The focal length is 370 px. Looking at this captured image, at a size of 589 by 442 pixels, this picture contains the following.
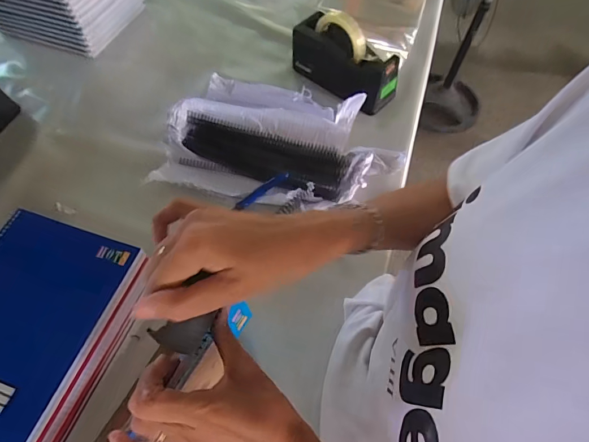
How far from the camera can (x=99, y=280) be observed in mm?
476

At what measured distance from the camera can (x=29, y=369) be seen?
1.387 ft

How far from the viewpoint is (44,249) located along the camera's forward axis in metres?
0.49

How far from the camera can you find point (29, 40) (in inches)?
29.29

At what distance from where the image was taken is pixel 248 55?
0.75m

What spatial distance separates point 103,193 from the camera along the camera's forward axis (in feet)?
1.90

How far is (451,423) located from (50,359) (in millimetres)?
437

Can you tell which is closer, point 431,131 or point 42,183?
point 42,183

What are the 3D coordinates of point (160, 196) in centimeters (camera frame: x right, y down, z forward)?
(-20.7, -3.7, 57.1)

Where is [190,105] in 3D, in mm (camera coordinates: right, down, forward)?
(-182, -202, 644)

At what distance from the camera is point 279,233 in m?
0.25

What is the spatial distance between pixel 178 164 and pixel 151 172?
0.153ft

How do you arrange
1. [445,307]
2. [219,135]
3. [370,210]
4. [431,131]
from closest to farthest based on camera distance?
[445,307] < [370,210] < [219,135] < [431,131]

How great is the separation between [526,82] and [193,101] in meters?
1.62

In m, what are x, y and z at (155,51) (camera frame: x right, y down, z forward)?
(-0.284, -0.347, 0.756)

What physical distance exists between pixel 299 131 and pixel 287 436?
484 millimetres

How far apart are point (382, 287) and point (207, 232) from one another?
0.32 metres

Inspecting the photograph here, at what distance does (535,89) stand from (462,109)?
0.34 metres

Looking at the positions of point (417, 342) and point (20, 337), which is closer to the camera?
point (417, 342)

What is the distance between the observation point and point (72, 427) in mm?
414

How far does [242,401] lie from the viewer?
26.8 centimetres

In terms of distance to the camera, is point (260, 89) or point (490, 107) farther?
point (490, 107)

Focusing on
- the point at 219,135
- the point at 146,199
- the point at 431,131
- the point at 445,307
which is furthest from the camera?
the point at 431,131
